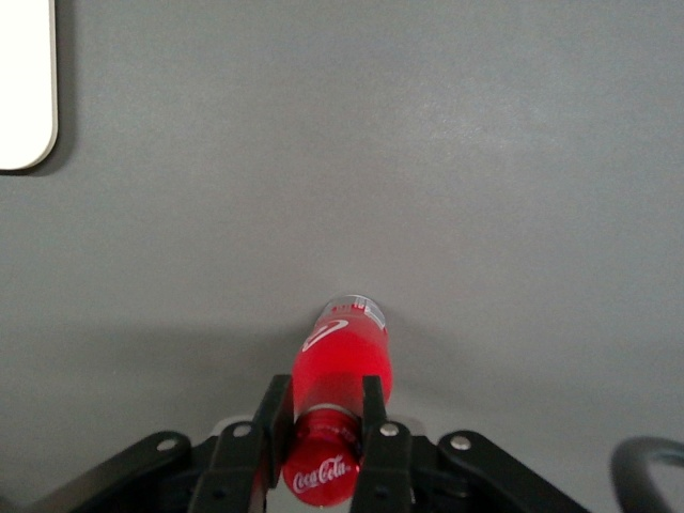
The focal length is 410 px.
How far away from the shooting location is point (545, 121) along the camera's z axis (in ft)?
0.996

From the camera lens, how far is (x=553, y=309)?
316 mm

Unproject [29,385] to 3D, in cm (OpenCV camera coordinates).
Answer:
(-25.4, 10.3, 32.6)

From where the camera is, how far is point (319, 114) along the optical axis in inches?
12.01

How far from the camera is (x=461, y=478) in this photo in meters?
0.096

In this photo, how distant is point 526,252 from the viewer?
31.2 centimetres

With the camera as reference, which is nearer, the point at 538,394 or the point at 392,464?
the point at 392,464

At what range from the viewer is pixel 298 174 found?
1.014 ft

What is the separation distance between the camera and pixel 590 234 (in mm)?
310

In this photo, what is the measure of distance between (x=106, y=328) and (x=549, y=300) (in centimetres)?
34.6

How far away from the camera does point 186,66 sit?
303mm

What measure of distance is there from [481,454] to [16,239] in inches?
14.46

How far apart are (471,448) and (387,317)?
8.59 inches

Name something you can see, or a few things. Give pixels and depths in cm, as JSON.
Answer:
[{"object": "coke bottle", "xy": [345, 358], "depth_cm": 17.6}, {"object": "tray", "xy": [22, 96], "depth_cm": 30.6}]

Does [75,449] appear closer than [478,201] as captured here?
No

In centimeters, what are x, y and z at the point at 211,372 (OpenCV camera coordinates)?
(-10.7, 9.1, 32.3)

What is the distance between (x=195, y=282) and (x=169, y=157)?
0.097m
